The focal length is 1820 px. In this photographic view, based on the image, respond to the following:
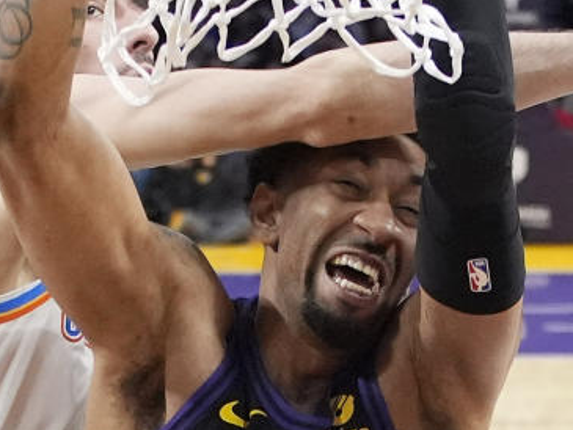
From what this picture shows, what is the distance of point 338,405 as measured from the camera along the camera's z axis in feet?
9.01

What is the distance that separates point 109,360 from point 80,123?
37 centimetres

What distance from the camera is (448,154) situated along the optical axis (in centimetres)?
247

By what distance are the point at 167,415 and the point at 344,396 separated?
0.89ft

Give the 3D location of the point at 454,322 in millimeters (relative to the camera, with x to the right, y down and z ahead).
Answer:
(242, 155, 2622)

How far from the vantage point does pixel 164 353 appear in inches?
107

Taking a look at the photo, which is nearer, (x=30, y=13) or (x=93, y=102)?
(x=30, y=13)

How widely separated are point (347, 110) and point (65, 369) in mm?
649

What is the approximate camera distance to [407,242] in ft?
9.01

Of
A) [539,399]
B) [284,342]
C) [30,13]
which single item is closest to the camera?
[30,13]

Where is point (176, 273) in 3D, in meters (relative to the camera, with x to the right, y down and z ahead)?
(-0.17, 0.09, 2.76)

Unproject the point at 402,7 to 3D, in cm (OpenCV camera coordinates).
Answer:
(15, -27, 242)

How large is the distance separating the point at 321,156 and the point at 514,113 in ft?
1.25

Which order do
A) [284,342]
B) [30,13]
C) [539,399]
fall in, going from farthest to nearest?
[539,399]
[284,342]
[30,13]

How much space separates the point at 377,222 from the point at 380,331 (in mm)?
190

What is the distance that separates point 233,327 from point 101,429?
27 centimetres

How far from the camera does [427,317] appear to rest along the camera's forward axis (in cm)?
266

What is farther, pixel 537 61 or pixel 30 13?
pixel 537 61

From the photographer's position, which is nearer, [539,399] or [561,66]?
[561,66]

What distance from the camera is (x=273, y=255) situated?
286 cm

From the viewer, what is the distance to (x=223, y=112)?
2.76 metres

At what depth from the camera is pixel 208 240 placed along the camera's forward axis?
15.2 m

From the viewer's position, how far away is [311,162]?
2815 millimetres
